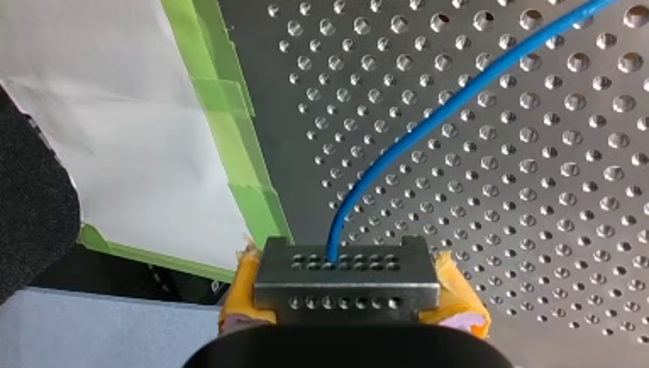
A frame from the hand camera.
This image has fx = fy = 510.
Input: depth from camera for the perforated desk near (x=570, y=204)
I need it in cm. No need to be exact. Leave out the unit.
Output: 27
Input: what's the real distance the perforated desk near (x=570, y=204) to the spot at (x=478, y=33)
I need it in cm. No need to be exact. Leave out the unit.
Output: 11
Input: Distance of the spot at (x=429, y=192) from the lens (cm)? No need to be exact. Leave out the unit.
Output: 31
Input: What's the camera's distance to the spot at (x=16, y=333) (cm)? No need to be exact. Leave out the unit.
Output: 64
